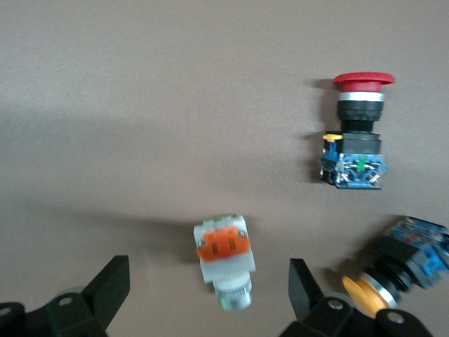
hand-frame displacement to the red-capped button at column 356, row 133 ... right: 0.097 m, then up: 0.086 m, then forward: 0.026 m
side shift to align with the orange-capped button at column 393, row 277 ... right: 0.131 m
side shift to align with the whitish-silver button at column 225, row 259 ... right: 0.010 m
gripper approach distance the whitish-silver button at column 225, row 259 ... 0.020 m
